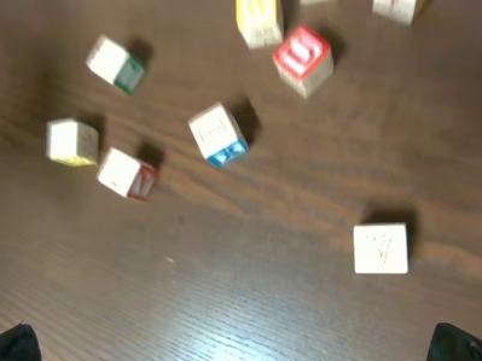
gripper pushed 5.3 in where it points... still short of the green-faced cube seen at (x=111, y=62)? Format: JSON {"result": true}
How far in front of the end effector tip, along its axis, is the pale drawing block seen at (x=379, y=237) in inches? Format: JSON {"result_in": 5.7}
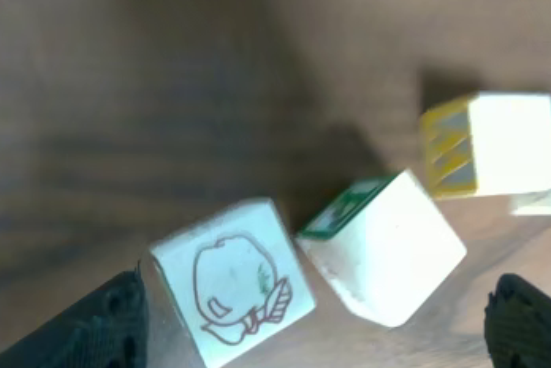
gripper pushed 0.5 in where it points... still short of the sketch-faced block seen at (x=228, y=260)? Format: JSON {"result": true}
